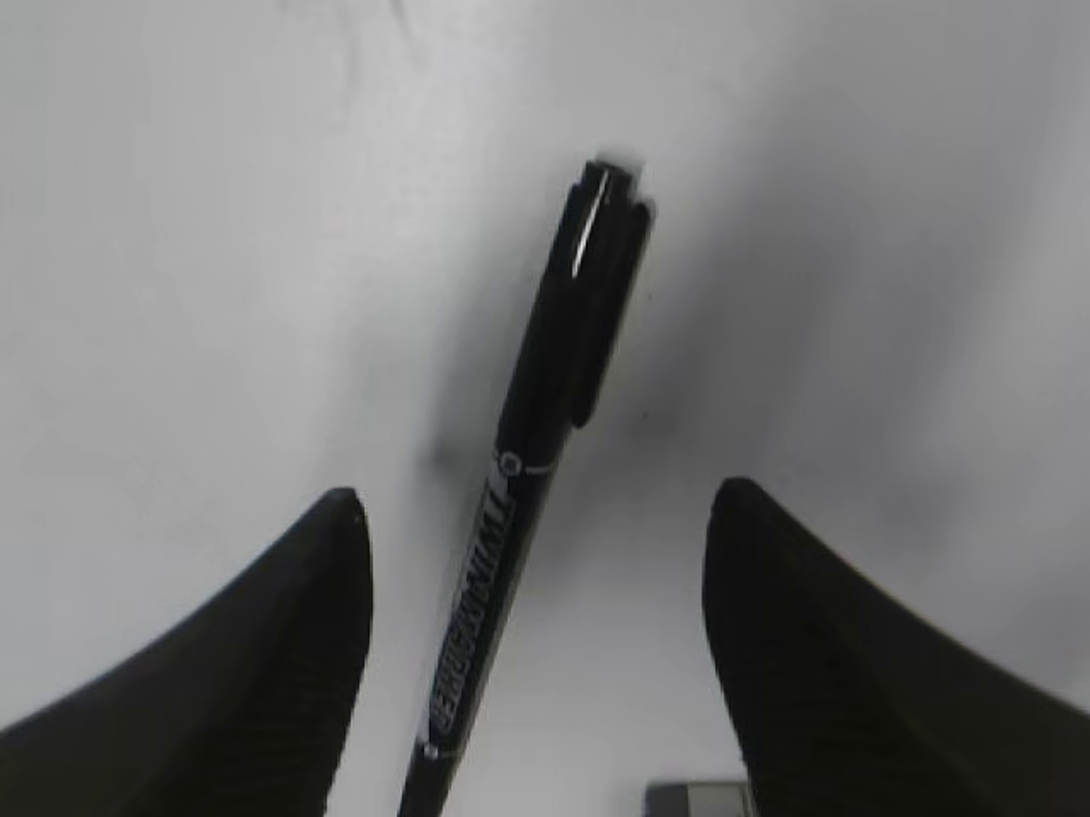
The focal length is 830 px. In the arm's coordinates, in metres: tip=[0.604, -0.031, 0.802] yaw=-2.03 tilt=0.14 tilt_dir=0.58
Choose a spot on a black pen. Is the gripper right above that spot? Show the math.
Black pen: at (596, 254)
Going straight down, the gripper lands at: (552, 488)
Error right in the picture ~ 0.006 m
Error up in the picture ~ 0.039 m
Picture right, in the arm's axes = (cos(yaw), sin(yaw)) = (cos(-2.03), sin(-2.03)) = (-0.443, -0.896)
Picture up, in the arm's axes = (-sin(yaw), cos(yaw)) = (0.896, -0.443)
Move = error right * picture right + error up * picture up = 0.006 * (-0.443, -0.896) + 0.039 * (0.896, -0.443) = (0.032, -0.023) m
Target = tip + move = (0.604, -0.031) + (0.032, -0.023) = (0.636, -0.054) m
Length of the move = sqrt(0.032**2 + (-0.023)**2) = 0.039 m
Lined up (within 0.02 m)? 0.039 >= 0.02, so no
